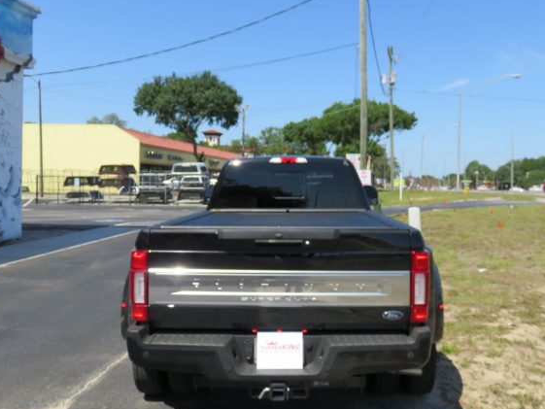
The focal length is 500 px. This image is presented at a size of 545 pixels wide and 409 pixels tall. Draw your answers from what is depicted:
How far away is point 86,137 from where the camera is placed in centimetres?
4907

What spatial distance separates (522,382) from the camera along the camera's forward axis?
13.2ft

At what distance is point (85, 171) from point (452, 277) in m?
45.8

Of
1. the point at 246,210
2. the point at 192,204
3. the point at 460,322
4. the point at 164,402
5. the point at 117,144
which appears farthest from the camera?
the point at 117,144

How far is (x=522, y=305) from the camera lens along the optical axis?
6.24 m

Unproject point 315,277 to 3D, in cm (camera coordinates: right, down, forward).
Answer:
(25, 42, 289)

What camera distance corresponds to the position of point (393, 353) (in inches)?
112

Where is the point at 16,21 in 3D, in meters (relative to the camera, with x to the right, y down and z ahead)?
(-6.61, -4.72, 13.14)

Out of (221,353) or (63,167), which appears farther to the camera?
(63,167)

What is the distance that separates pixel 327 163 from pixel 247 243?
2.39 m

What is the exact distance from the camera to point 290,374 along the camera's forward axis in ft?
9.25

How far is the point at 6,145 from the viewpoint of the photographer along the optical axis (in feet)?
43.3

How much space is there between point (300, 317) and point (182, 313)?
685 mm

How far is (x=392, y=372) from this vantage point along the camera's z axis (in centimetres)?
297

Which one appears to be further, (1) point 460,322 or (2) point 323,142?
(2) point 323,142

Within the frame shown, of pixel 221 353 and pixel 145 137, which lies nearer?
pixel 221 353

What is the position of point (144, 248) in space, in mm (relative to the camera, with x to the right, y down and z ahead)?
(-746, 254, 2980)

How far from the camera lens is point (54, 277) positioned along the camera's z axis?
29.1ft

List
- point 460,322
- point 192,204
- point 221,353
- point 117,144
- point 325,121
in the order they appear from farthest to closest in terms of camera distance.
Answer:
point 325,121 > point 117,144 > point 192,204 > point 460,322 > point 221,353

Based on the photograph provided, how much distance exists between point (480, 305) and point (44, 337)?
16.8ft

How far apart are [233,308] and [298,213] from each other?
1.65 meters

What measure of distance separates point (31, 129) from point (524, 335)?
53059 mm

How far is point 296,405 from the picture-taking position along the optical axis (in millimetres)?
3832
